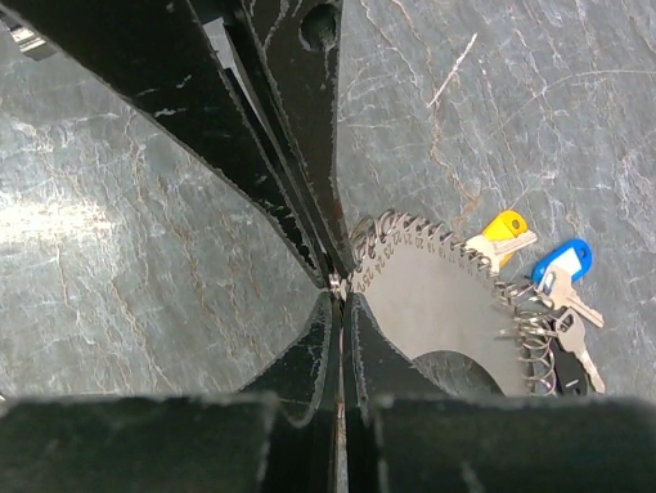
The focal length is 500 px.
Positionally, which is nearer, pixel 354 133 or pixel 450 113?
pixel 354 133

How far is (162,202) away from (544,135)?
0.757 ft

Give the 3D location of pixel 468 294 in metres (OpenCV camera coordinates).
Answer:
(0.070, 0.023, 0.247)

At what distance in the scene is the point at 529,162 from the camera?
30.2 cm

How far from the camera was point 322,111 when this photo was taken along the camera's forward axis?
0.100 meters

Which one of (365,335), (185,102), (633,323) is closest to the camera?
(185,102)

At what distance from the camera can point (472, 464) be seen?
0.032m

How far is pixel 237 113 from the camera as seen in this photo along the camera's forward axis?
0.304 feet

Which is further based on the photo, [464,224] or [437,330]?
[464,224]

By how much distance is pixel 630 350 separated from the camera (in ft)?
0.973

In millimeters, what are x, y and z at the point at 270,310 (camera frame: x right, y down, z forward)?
(-27, 30, 241)

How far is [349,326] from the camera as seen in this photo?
120mm

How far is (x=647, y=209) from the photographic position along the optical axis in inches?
12.70

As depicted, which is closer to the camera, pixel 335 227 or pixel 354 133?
pixel 335 227

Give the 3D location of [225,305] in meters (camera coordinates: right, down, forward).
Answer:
(-0.047, 0.027, 0.236)

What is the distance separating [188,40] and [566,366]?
0.888 ft

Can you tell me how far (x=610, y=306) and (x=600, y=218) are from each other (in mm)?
56

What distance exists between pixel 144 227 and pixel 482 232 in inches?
7.02

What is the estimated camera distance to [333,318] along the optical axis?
5.03 inches

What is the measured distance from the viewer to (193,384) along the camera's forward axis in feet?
0.740

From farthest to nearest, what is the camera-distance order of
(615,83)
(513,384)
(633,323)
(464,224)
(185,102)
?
1. (615,83)
2. (633,323)
3. (464,224)
4. (513,384)
5. (185,102)

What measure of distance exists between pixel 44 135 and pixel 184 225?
2.86 inches

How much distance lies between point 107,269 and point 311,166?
0.494ft
